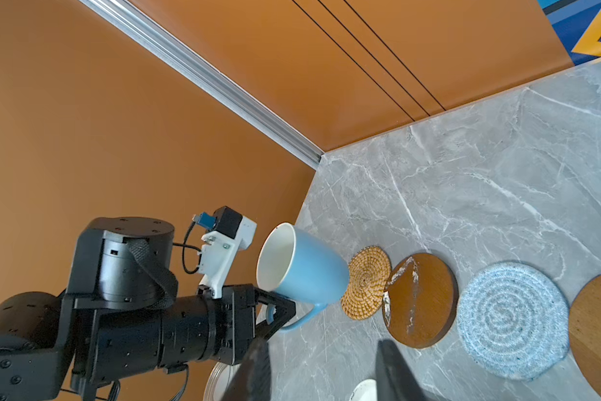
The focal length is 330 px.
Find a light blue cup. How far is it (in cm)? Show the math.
Location: (301, 270)
Opposite edges: (271, 232), (322, 309)
Size in pixels = sqrt((322 - 271)^2 + (309 - 232)^2) = 92 px
Real size: about 11.6 cm
Depth = focal length * real size / size in pixels = 330 * 11.6 / 92 = 41.6 cm
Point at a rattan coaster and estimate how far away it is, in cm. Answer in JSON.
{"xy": [369, 266], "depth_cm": 51.1}
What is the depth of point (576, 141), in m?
0.364
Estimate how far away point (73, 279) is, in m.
0.251
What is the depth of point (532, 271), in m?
0.326
